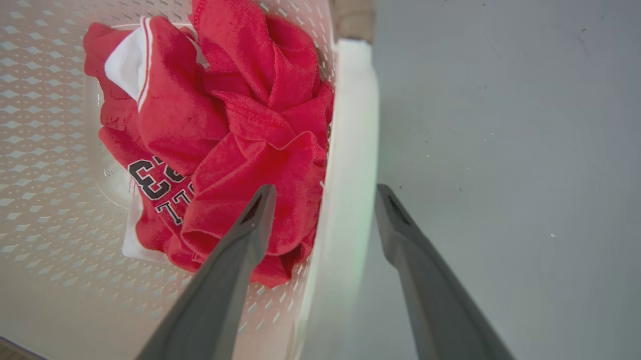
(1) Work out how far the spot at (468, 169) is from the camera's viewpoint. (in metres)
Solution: 0.218m
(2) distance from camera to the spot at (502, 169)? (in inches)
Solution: 8.4in
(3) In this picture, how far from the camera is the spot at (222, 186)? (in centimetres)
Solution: 15.3cm
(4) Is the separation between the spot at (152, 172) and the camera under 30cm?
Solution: Yes
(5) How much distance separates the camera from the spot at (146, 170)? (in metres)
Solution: 0.189m
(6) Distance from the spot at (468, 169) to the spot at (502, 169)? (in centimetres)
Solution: 2.8cm
